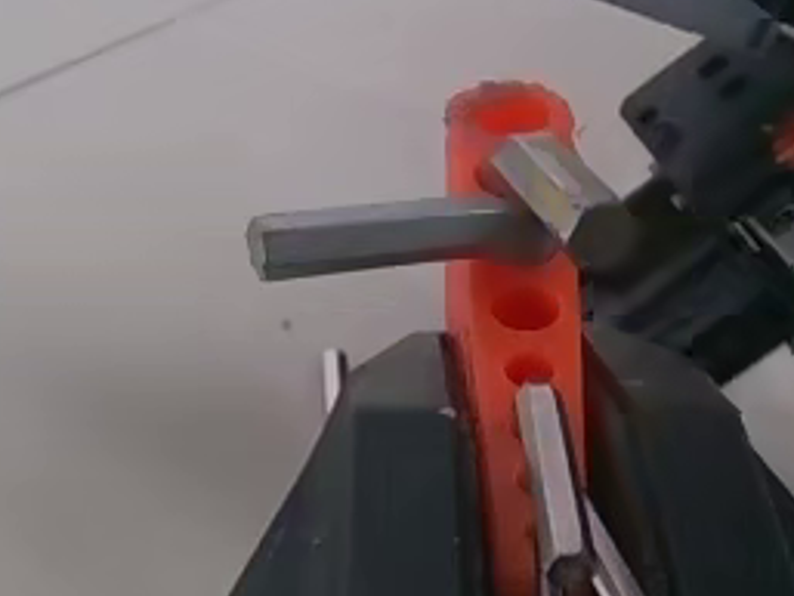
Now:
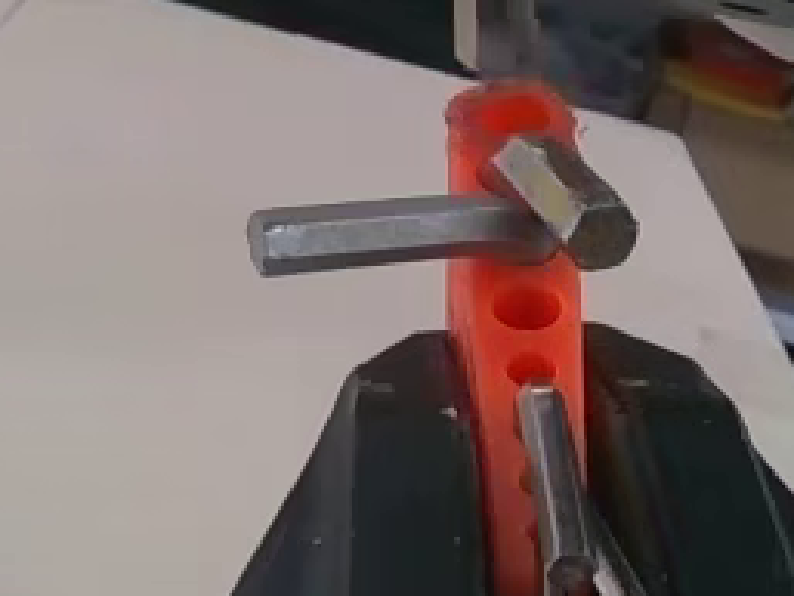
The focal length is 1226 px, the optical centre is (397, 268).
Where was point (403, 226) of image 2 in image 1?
moved
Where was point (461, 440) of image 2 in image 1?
on the gripper
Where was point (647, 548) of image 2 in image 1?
on the gripper
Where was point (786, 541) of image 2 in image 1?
on the gripper
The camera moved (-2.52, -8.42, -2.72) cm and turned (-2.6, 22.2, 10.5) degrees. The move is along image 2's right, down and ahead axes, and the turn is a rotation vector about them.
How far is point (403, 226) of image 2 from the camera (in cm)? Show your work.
Same point in image 1: it moved, so can't triangulate
Estimated depth: about 8.1 cm
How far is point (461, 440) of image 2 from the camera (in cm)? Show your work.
Same point in image 1: it moves with the camera, so can't triangulate
Estimated depth: about 7.4 cm
